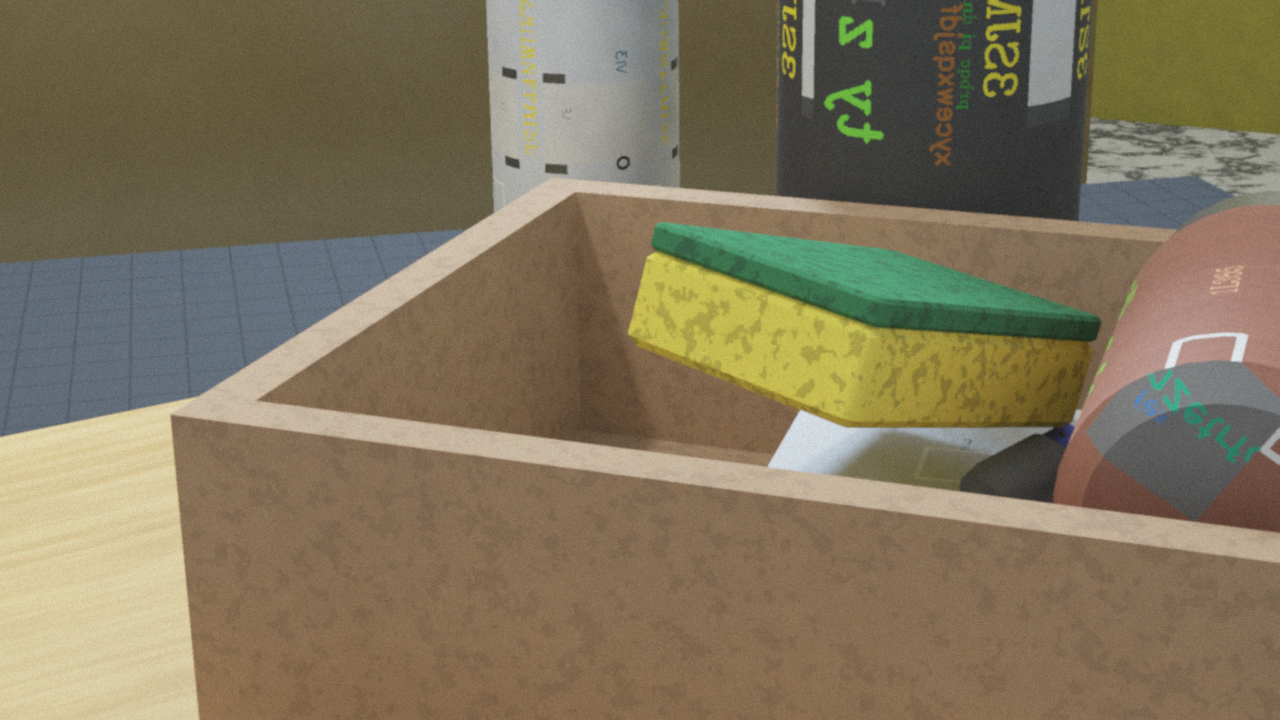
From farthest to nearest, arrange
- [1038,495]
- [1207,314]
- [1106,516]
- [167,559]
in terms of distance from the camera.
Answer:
[167,559]
[1038,495]
[1207,314]
[1106,516]

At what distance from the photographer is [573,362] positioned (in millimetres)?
594

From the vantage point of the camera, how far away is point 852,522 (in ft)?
1.23

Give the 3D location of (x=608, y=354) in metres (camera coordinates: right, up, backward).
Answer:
(-0.009, 0.002, -0.595)

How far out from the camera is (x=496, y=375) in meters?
0.54

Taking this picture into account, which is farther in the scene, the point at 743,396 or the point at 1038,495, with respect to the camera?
the point at 743,396

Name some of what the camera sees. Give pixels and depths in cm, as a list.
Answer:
- sponge (861, 332): 40.5 cm

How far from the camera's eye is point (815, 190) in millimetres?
579

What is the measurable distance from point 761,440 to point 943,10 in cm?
13.0

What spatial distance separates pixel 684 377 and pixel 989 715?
22.6 centimetres

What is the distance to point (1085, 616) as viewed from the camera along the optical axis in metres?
0.36

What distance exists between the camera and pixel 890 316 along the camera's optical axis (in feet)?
1.33

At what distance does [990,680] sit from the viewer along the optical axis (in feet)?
1.23

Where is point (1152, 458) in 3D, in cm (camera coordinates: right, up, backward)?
(9.4, -1.8, -38.1)

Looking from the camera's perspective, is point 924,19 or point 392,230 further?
point 392,230

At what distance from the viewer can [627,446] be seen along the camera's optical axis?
1.947 feet

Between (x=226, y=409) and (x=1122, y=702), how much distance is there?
18.6 centimetres
